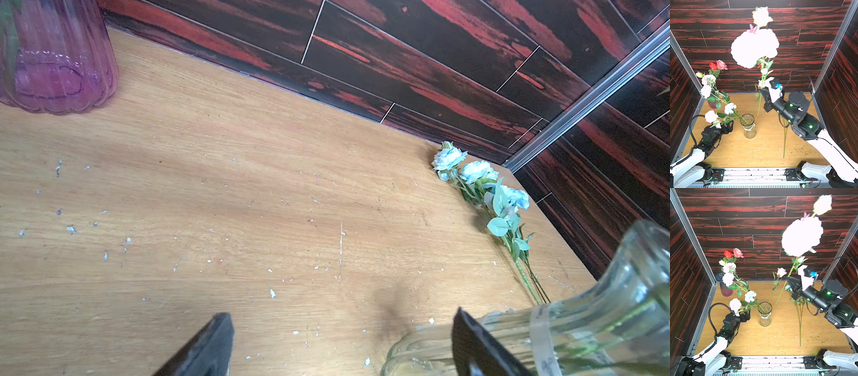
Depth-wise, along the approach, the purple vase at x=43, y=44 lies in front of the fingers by 18.1 cm.
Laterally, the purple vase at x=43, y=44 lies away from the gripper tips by 25.2 cm to the left.
